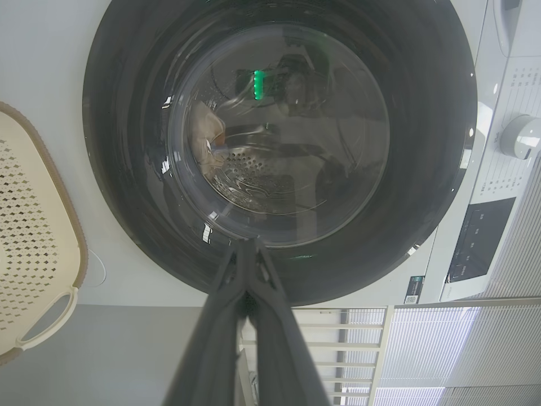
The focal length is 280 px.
<question>Which of the two, the spot at (258, 215) or the door at (130, 170), is further from the camera?</question>
<answer>spot at (258, 215)</answer>
<question>Which of the two, the white dial at (523, 136) or the spot at (373, 286), is further from the camera?</question>
<answer>spot at (373, 286)</answer>
<question>Which of the two, the spot at (389, 25) or the spot at (315, 113), is further from the camera?</question>
<answer>spot at (315, 113)</answer>
<question>Which of the two, the spot at (317, 134) or the spot at (426, 267), is further from the camera?</question>
<answer>spot at (426, 267)</answer>
<question>Give me the range from the camera to the spot at (417, 149). Report lengths in cm.</question>
<answer>32.9</answer>
<question>How far is the door at (130, 170) away from the white dial at (523, 136)? Report lengths in cm.</question>
<answer>50.1</answer>
